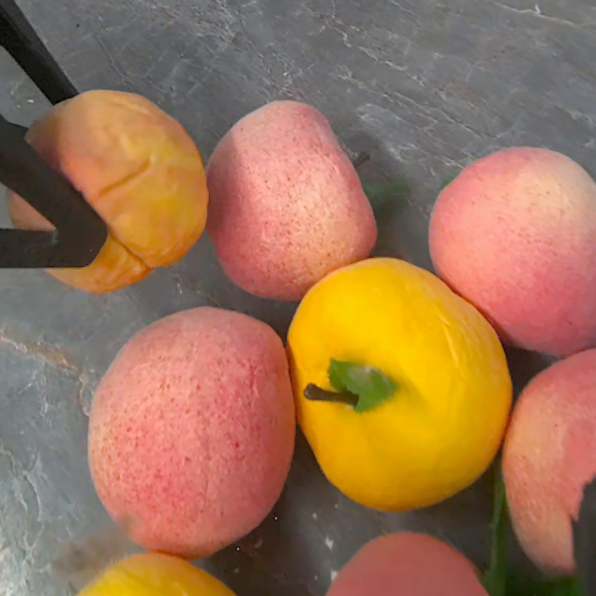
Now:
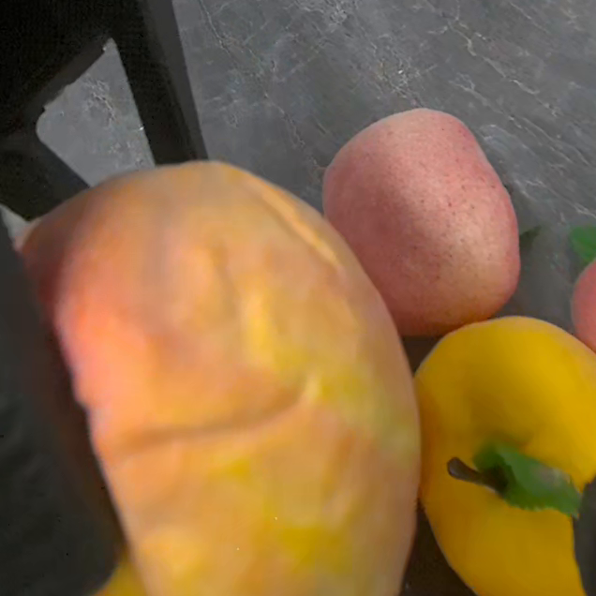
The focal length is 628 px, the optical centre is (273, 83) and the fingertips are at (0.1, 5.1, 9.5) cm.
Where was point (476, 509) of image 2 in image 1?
[333, 421]
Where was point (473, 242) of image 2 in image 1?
[314, 205]
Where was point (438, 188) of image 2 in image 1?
[278, 167]
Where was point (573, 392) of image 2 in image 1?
[399, 307]
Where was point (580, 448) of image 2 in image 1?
[403, 350]
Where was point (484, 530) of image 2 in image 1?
[341, 437]
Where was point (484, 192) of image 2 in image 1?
[318, 161]
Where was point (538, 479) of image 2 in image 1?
[373, 383]
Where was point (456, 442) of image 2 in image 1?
[313, 371]
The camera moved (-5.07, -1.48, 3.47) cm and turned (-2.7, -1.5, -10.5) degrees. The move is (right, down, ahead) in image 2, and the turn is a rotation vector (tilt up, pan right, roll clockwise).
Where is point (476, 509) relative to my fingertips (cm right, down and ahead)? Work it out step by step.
Match in image 1: (333, 421)
Lens distortion: small
With the camera's turn undone = (333, 421) rotated by (2.7, 1.5, 10.5) degrees = (289, 391)
Parallax in x = 289 - 476 = -187 px
Pixels from centre = 289 - 273 = 16 px
Depth = (focal length * move right - pixels from centre * move ahead) / parallax = (628 * (-5.07) - 16 * 3.47) / (-187) = (-3183.96 - 55.52) / (-187) = -3239.48 / (-187) = 17.3 cm
Right of the camera: about 5.6 cm
Down from the camera: about 11.0 cm
From the fingertips = (right, down, depth) - fingertips = (5.6, 11.0, 17.3) - (0.1, 5.1, 9.5) = (5.5, 5.9, 7.8) cm
If I closed now, would that point be between the fingertips? no
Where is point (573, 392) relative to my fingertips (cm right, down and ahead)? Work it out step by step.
Match in image 1: (399, 307)
Lens distortion: small
With the camera's turn undone = (399, 307) rotated by (2.7, 1.5, 10.5) degrees = (374, 296)
Parallax in x = 374 - 573 = -199 px
Pixels from centre = 374 - 273 = 101 px
Depth = (focal length * move right - pixels from centre * move ahead) / parallax = (628 * (-5.07) - 101 * 3.47) / (-199) = (-3183.96 - 350.47) / (-199) = -3534.43 / (-199) = 17.8 cm
Right of the camera: about 8.5 cm
Down from the camera: about 8.1 cm
From the fingertips = (right, down, depth) - fingertips = (8.5, 8.1, 17.8) - (0.1, 5.1, 9.5) = (8.4, 3.0, 8.3) cm
If I closed now, would that point be between the fingertips? no
